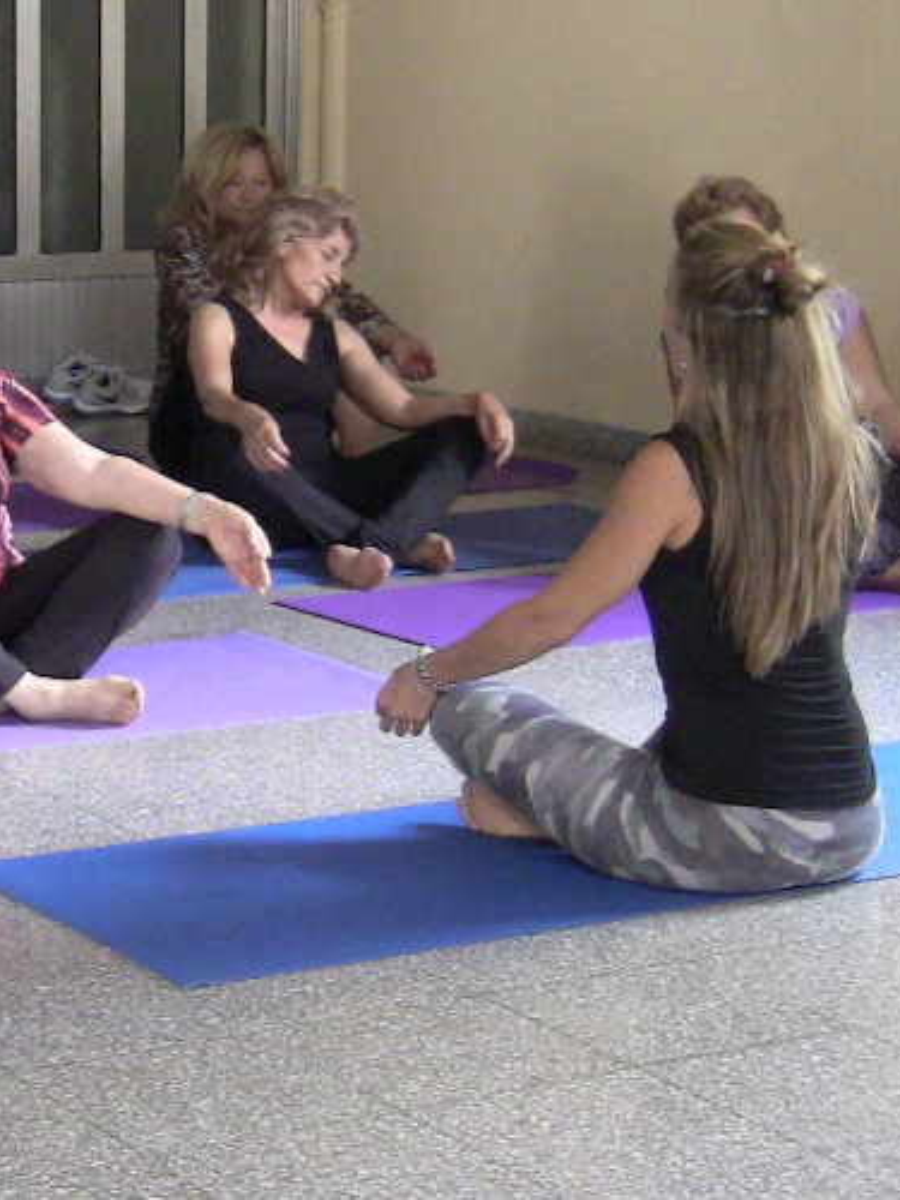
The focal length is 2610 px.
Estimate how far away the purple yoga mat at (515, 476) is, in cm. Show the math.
Edge pixels: (468, 484), (580, 475)
True size ≈ 30.5 cm
Size in the image = √((580 - 468)² + (484 - 475)²) = 112 px
Distance from the camera = focal length × true size / size in the image = 2610 × 30.5 / 112 = 710.8 cm
